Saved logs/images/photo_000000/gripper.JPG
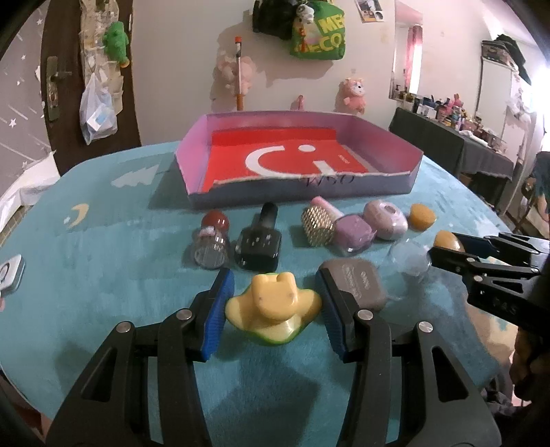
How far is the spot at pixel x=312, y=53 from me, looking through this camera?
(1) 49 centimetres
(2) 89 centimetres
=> (2)
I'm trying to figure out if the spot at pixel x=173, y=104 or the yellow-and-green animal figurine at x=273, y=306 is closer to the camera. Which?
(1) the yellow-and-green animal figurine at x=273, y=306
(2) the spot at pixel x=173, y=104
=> (1)
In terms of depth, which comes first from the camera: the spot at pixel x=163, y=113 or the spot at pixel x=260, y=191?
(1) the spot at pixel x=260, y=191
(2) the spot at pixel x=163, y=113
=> (1)
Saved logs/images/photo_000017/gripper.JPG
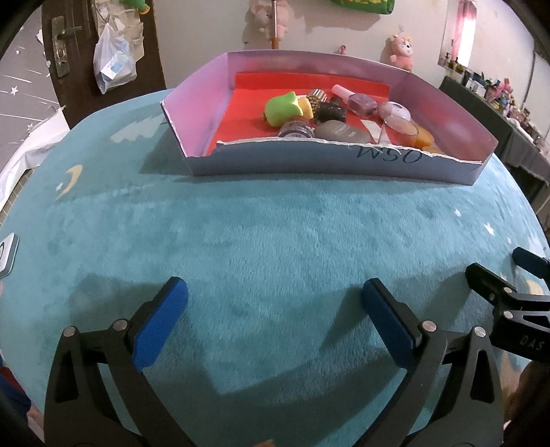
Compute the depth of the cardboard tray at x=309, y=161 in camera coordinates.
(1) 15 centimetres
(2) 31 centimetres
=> (1)
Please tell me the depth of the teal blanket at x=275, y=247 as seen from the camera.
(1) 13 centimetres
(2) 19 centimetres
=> (1)
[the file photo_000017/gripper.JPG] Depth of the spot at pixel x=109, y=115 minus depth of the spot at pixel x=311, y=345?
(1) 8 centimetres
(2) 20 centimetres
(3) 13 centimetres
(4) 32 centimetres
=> (2)
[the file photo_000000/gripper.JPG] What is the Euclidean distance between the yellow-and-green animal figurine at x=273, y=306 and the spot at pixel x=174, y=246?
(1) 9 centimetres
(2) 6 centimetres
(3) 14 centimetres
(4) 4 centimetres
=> (3)
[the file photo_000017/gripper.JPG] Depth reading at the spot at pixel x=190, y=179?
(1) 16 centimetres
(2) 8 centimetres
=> (1)
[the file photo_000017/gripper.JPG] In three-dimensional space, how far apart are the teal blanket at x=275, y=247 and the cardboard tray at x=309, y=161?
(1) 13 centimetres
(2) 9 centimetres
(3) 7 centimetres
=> (3)
